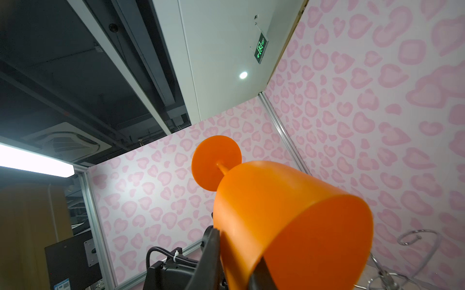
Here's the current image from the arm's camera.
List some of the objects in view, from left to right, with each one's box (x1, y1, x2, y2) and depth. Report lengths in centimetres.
- black computer monitor: [45, 230, 102, 290]; 72.9 cm
- green exit sign: [254, 33, 268, 64]; 197.3 cm

